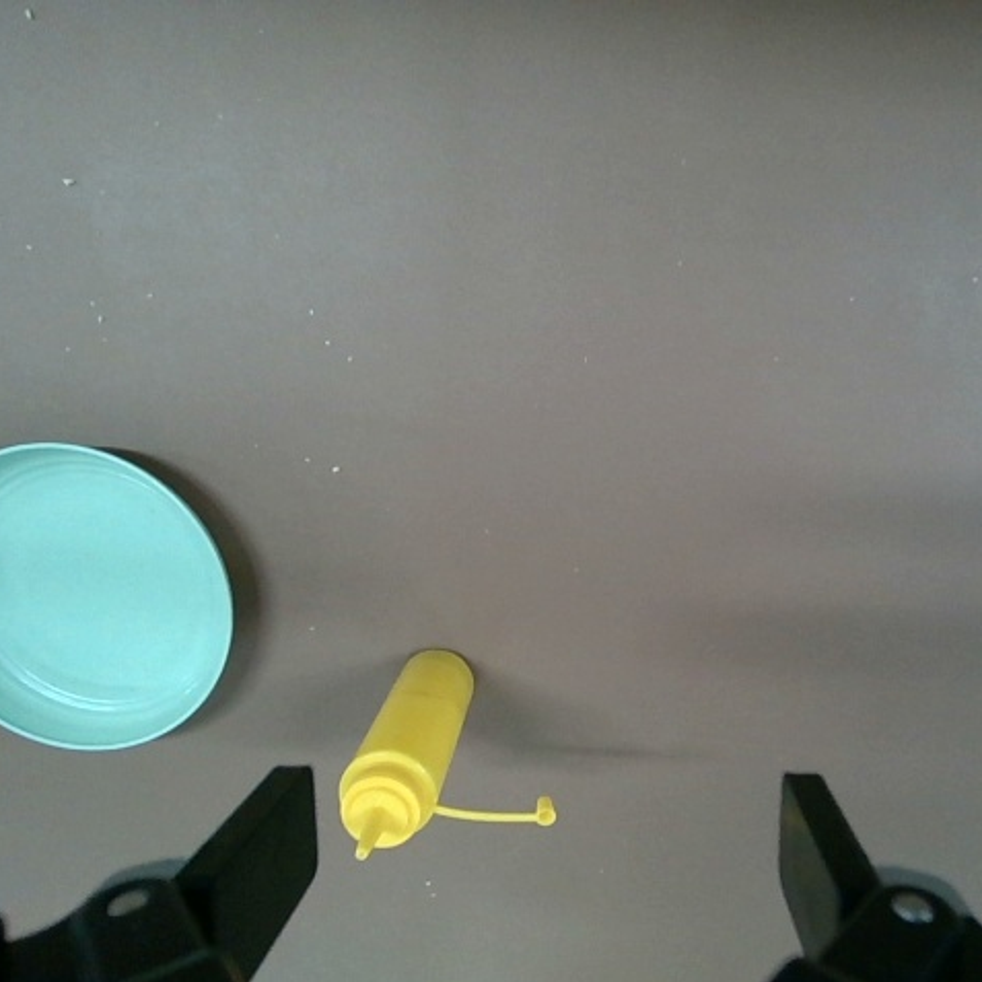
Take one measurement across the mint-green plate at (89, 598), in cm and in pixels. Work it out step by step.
Actual size ≈ 19.4 cm
Edge pixels: (88, 449), (88, 748)
Size in pixels = 748 - 449 = 299 px
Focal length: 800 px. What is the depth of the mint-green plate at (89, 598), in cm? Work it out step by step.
Distance = focal length * actual size / size in pixels = 800 * 19.4 / 299 = 51.9 cm
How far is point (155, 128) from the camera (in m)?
0.45
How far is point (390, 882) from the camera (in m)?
0.55
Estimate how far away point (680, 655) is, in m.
0.51
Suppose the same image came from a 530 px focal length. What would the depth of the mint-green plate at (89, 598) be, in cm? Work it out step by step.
Distance = focal length * actual size / size in pixels = 530 * 19.4 / 299 = 34.4 cm
